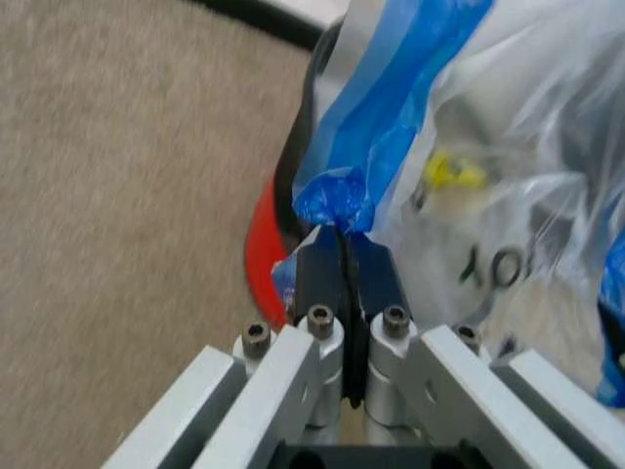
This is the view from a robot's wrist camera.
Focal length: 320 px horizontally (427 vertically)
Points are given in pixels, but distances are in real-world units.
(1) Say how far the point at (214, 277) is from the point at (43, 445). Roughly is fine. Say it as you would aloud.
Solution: Twenty-two centimetres
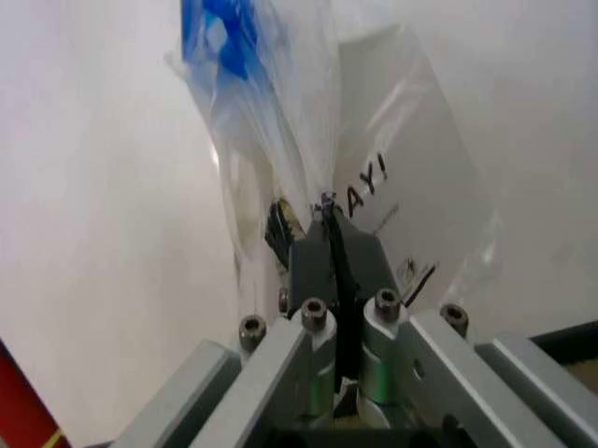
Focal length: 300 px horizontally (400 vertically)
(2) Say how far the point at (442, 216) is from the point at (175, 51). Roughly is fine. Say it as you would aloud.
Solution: Forty-four centimetres
